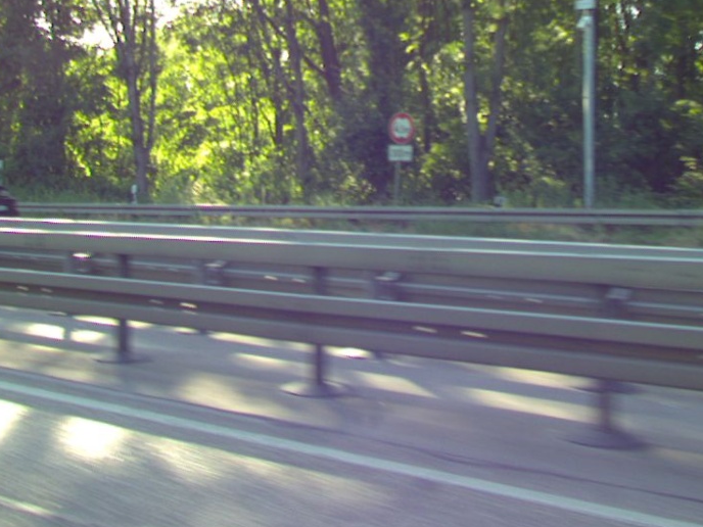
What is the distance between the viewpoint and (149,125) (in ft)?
119

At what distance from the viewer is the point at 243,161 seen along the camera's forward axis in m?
39.3

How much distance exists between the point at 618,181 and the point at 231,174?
56.3 ft

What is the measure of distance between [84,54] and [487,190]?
73.5ft

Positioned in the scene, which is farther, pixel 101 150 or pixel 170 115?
pixel 101 150

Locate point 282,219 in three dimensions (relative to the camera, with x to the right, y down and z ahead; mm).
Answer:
(-1823, -1125, 26403)

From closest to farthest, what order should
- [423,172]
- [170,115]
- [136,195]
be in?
[423,172] → [136,195] → [170,115]

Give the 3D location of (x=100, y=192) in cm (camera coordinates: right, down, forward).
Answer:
(-925, -253, 3671)

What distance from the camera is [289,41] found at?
124ft

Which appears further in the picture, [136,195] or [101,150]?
[101,150]

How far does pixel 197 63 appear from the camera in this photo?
4090cm

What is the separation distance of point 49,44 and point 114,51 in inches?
152

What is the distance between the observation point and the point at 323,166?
118 feet

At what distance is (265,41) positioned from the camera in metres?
38.0

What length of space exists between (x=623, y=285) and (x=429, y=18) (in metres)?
31.3

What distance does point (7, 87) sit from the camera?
3943 centimetres

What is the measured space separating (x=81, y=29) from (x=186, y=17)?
6602 mm

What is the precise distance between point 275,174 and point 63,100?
1059 cm

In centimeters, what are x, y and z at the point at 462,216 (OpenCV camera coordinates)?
(296, -131, 2842)

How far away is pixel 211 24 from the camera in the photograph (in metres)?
37.4

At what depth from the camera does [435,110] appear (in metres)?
39.7

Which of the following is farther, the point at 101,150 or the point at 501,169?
the point at 101,150

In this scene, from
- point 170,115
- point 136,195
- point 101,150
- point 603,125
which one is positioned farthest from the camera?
point 101,150
